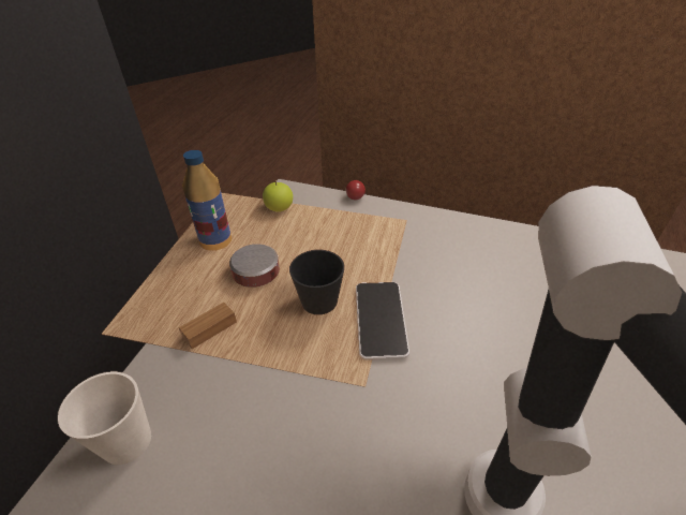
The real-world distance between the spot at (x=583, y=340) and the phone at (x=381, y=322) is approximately 452 mm.
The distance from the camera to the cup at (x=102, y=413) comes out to 601 mm.
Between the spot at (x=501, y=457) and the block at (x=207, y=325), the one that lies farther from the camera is the block at (x=207, y=325).
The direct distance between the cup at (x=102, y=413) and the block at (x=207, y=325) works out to 180 mm.
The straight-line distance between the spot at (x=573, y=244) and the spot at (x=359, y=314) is 507 mm.
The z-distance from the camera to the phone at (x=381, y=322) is 737 mm.
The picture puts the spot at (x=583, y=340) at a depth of 299 mm.
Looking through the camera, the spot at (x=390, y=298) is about 774 mm away.
